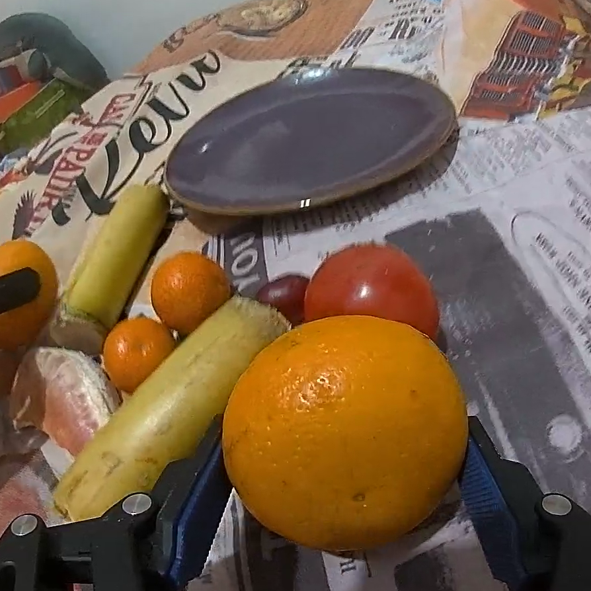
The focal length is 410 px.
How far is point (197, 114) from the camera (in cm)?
34.6
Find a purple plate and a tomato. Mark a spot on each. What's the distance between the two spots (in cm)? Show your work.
Purple plate: pixel (309, 145), depth: about 25.4 cm
Tomato: pixel (372, 290), depth: about 13.1 cm
Gap across the image: about 11.3 cm
Depth gap = 25.4 - 13.1 = 12.3 cm
Straight-line distance = sqrt(gap across the image^2 + depth gap^2) = sqrt(11.3^2 + 12.3^2) = 16.7 cm
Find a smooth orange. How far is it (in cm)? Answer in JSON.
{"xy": [342, 429], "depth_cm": 8.6}
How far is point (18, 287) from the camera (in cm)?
15.9
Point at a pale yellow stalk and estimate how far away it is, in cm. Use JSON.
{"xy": [170, 409], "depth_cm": 11.9}
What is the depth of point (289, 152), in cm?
25.3
